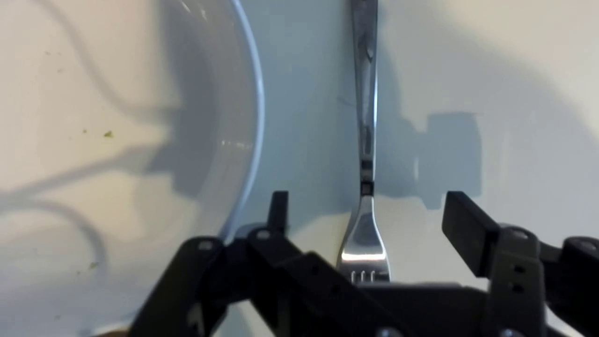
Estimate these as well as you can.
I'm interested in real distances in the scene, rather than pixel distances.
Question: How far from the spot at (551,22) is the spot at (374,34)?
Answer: approximately 9.0 centimetres

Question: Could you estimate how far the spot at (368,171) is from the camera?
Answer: approximately 17.8 centimetres

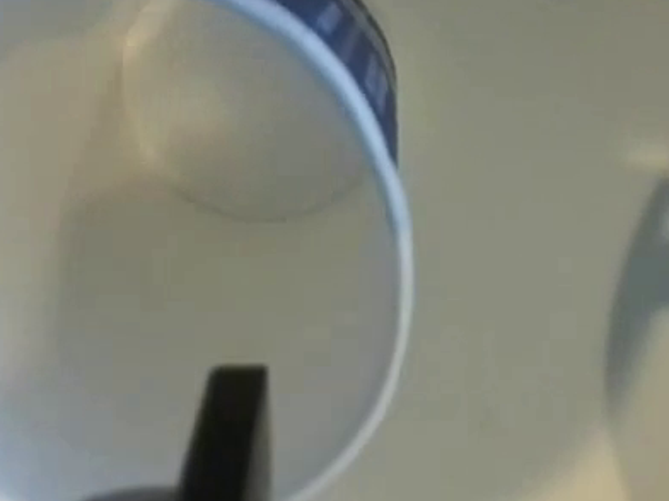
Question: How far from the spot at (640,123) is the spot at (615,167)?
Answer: approximately 1.1 centimetres

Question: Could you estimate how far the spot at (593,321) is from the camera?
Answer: approximately 29.1 centimetres

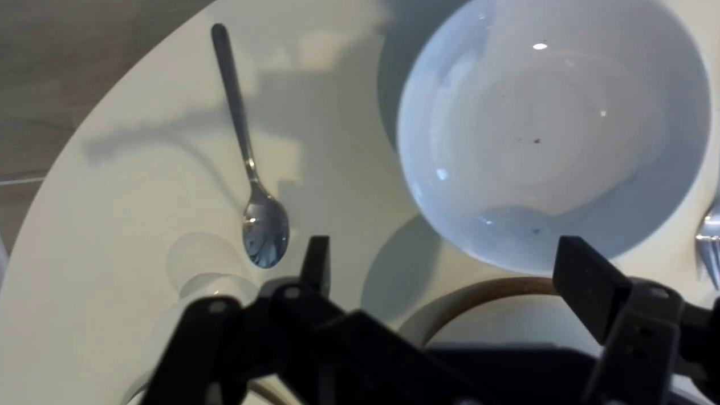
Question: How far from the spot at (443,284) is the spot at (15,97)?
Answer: approximately 131.2 centimetres

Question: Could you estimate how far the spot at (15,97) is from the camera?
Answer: approximately 112.8 centimetres

